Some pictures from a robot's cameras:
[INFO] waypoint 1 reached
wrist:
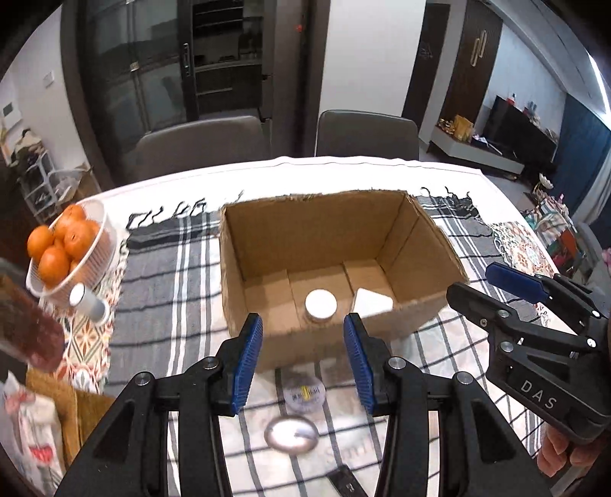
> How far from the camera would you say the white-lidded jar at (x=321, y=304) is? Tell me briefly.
Roughly 11.5 inches from the viewpoint.
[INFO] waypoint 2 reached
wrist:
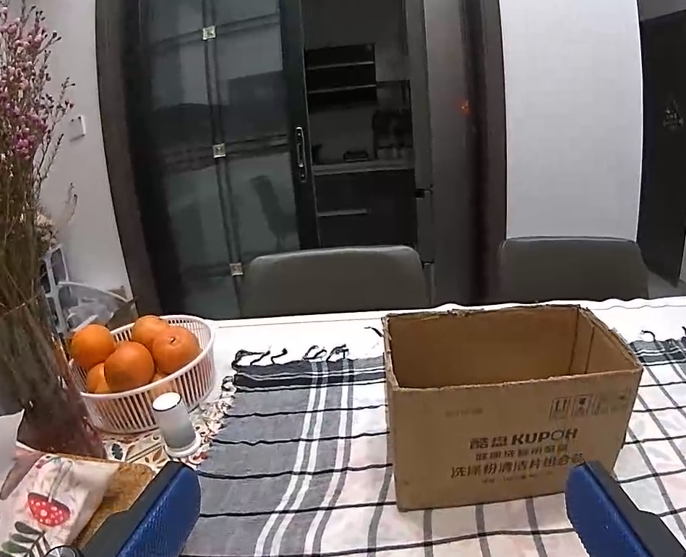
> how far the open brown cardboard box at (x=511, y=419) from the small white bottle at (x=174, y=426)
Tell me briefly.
~15.3 inches
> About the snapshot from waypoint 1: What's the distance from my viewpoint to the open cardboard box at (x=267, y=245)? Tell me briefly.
Somewhere near 11.6 inches.
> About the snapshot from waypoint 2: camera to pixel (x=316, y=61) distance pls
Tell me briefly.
Around 134.5 inches.
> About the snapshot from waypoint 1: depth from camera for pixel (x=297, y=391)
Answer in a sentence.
Pixel (x=297, y=391) sits about 9.7 inches away.
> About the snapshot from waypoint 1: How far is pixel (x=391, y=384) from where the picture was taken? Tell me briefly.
2.6 inches from the camera.
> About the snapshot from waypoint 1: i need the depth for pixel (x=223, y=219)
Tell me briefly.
8.7 inches, roughly.
